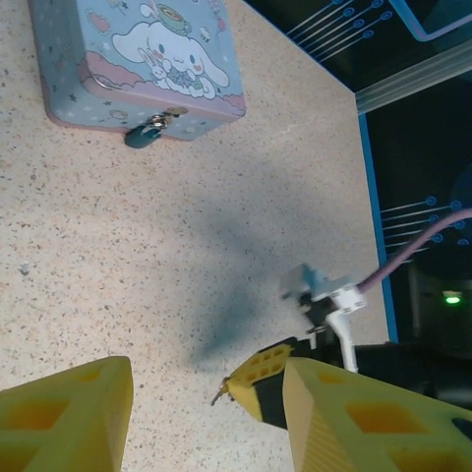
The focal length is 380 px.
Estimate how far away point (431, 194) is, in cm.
73.7
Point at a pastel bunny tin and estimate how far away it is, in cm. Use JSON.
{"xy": [122, 61], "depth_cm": 27.8}
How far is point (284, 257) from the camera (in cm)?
51.0
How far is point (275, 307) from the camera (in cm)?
47.5
